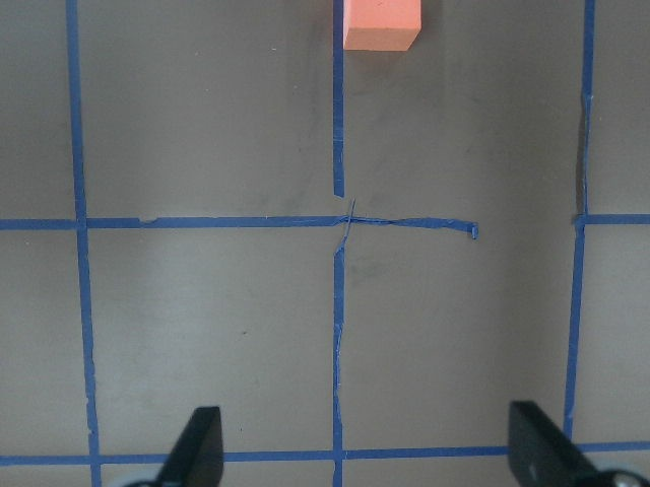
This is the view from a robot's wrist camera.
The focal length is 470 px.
Prompt: Give me the range from the camera to the surface at x=498, y=115.
Response: 45.2 centimetres

Prompt: Let me know the depth of the surface at x=209, y=404.
Response: 47.8 centimetres

Prompt: does the surface at x=423, y=370 sit further than 90 centimetres away from the lens
Response: no

Prompt: What is the distance between the camera and the surface at x=45, y=459?
Response: 48.0 centimetres

